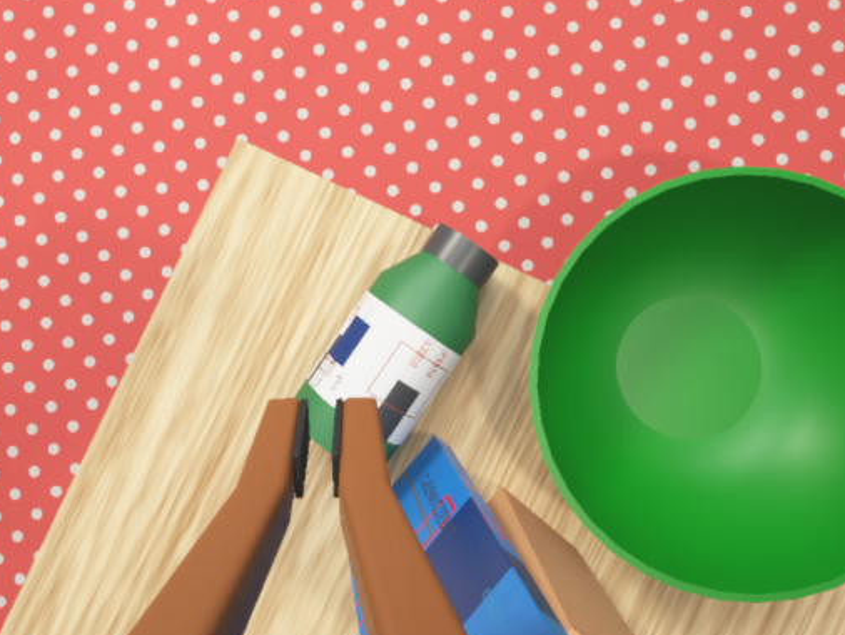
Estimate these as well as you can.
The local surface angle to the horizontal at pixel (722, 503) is 48°.
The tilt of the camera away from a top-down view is 2°.
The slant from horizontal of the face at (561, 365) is 51°.
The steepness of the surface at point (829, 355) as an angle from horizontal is 46°.
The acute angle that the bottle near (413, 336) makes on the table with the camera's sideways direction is 55°.
